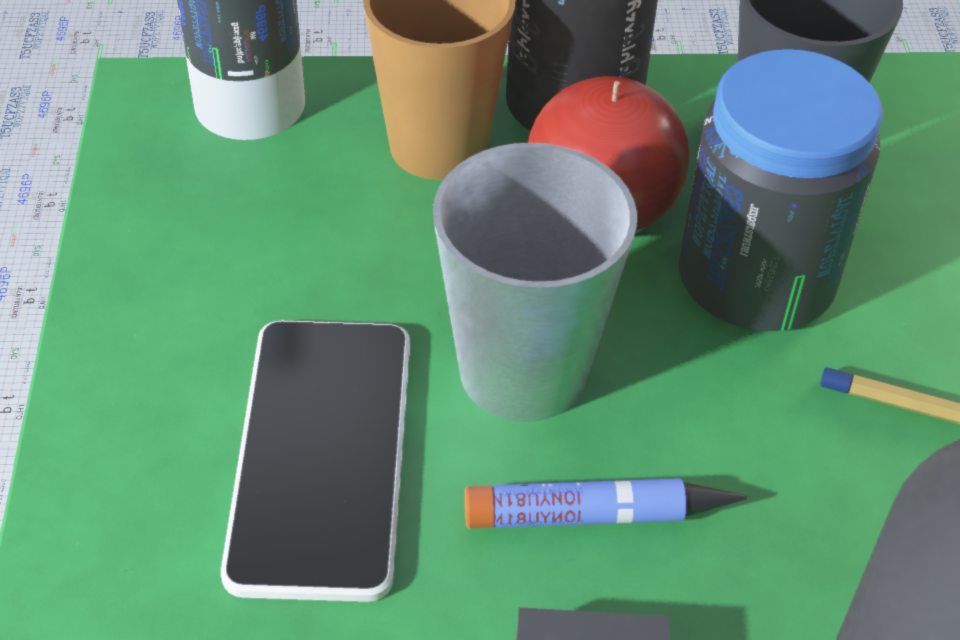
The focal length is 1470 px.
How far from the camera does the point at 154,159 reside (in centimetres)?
77.3

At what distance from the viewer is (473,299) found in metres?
0.601

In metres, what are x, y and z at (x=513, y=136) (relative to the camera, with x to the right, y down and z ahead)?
(0.018, -0.099, 0.792)

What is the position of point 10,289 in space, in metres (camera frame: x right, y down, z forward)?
(-0.583, -0.038, 1.832)

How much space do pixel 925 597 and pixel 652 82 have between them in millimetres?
526

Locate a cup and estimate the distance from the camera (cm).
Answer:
(438, 78), 70.6 cm

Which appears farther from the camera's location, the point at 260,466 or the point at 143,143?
the point at 143,143

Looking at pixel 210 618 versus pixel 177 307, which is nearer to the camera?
pixel 210 618

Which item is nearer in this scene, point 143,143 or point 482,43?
point 482,43

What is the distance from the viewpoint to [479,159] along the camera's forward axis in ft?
2.058

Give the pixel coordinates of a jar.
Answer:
(779, 188)

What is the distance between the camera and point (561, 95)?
715mm

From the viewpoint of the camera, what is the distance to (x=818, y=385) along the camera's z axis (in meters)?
0.684

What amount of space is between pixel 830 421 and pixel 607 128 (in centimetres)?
17.0

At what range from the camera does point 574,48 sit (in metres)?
0.741

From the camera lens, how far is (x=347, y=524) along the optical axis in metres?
0.618

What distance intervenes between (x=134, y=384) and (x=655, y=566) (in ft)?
0.819

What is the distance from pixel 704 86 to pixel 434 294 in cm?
21.7

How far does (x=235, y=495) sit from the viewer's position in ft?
2.057
